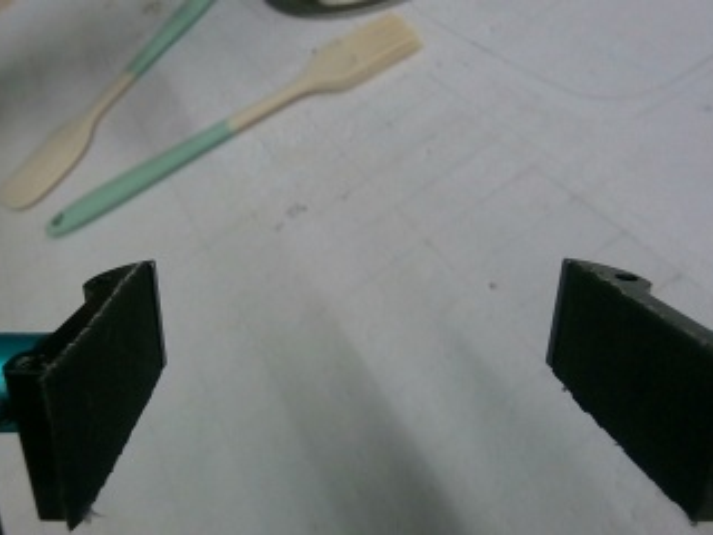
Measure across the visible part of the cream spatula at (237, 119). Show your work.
Real size ≈ 19.7 cm
Endpoints: (54, 217), (409, 29)
Size in pixels = √((409 - 54)² + (217 - 29)²) = 402 px
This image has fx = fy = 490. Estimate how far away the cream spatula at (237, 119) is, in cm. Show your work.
Distance = focal length · real size / size in pixels = 490 · 19.7 / 402 = 24.0 cm
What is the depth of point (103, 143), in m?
0.273
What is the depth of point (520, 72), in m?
0.200
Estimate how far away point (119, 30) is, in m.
0.339
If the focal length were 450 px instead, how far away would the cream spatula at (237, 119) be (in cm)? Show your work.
Distance = focal length · real size / size in pixels = 450 · 19.7 / 402 = 22.1 cm
